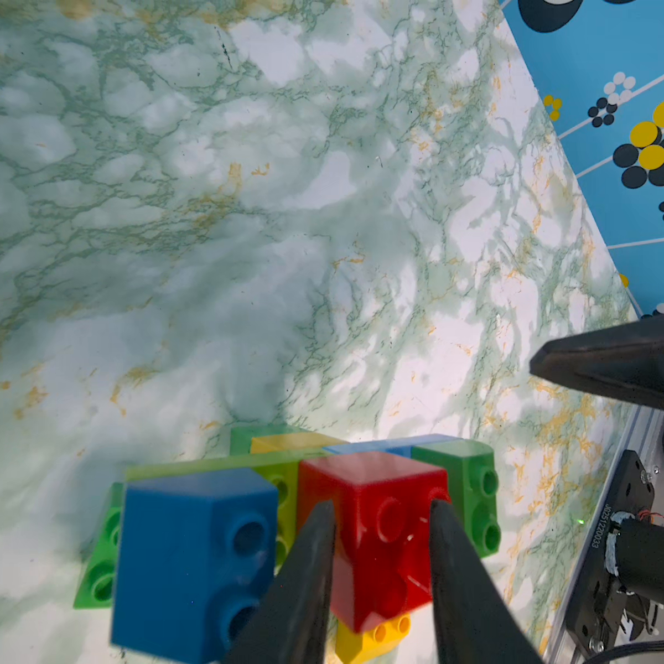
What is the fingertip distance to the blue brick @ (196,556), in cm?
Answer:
4.1 centimeters.
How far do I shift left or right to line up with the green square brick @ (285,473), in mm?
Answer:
Just about 27 millimeters left.
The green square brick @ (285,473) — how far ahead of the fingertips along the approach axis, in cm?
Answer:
Still 1.7 centimeters.
